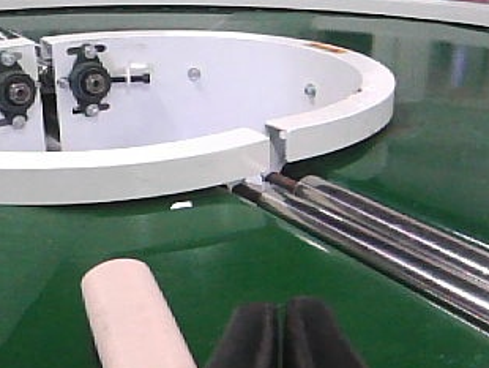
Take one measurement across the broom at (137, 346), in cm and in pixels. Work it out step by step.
Real size ≈ 3.7 cm
Edge pixels: (103, 362), (177, 328)
Size in pixels = √((177 - 103)² + (362 - 328)²) = 81 px
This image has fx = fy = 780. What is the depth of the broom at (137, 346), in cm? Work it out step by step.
Distance = focal length · real size / size in pixels = 780 · 3.7 / 81 = 35.6 cm
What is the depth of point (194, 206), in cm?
65.5
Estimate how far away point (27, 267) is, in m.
0.55
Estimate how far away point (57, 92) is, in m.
1.13
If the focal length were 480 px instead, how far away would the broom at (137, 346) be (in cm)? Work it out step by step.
Distance = focal length · real size / size in pixels = 480 · 3.7 / 81 = 21.9 cm
